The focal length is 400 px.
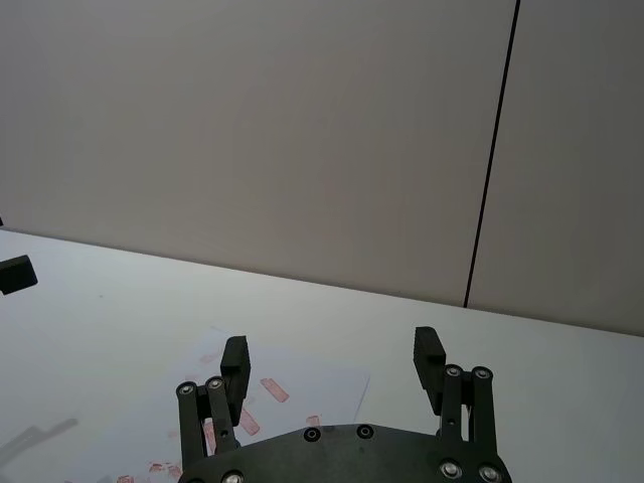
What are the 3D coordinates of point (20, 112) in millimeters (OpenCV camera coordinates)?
(-497, -212, 641)

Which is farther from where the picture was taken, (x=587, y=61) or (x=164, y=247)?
(x=164, y=247)

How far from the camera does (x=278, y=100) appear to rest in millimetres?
531

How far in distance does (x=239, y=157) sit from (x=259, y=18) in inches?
7.36

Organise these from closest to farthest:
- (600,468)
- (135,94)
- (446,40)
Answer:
(600,468) < (446,40) < (135,94)

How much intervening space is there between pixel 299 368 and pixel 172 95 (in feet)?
1.375

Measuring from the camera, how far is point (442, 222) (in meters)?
0.551

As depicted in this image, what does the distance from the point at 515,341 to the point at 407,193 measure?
237 mm

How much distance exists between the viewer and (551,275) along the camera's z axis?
53.6 centimetres

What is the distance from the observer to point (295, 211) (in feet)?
1.974

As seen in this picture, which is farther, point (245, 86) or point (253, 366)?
point (245, 86)

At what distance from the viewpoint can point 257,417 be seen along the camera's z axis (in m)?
0.365

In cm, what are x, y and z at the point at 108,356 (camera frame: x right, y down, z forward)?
(-23.5, 12.6, 42.7)

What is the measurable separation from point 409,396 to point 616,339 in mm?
318

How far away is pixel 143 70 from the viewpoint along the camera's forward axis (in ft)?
1.821

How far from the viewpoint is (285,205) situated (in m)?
0.602

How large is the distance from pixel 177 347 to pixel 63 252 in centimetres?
33.9

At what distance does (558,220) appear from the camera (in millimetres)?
510

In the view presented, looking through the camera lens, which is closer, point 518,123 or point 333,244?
point 518,123

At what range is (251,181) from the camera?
600 mm

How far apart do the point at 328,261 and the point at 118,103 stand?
397 mm

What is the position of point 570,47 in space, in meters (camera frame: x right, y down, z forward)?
(0.262, -0.207, 0.418)

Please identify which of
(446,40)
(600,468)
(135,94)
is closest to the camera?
(600,468)
